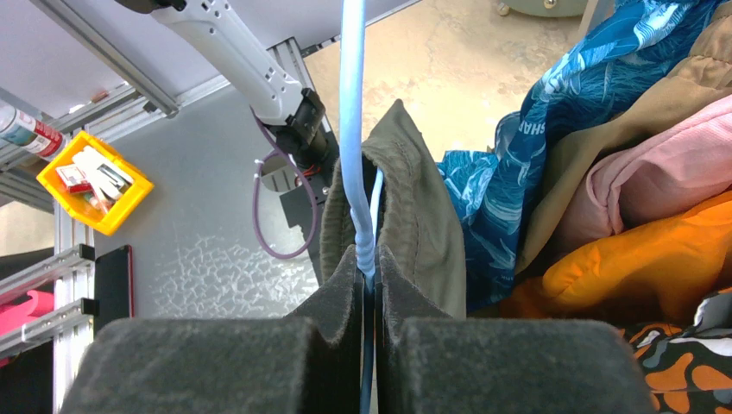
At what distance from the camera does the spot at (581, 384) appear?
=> 3.1 centimetres
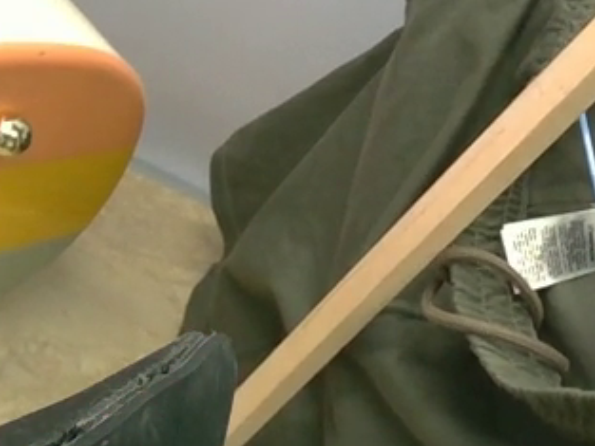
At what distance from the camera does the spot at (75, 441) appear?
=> 10.0 centimetres
